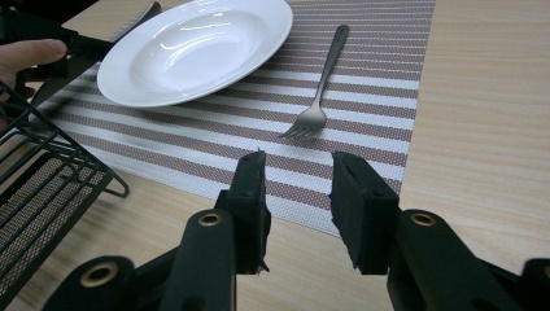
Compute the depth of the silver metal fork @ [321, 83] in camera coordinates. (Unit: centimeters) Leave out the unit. 24.8
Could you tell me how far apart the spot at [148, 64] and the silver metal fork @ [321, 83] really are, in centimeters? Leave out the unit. 20.3
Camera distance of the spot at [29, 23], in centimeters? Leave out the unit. 26.3
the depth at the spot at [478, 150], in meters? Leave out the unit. 0.182
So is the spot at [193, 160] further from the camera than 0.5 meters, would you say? No
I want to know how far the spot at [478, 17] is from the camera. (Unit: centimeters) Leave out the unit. 27.1
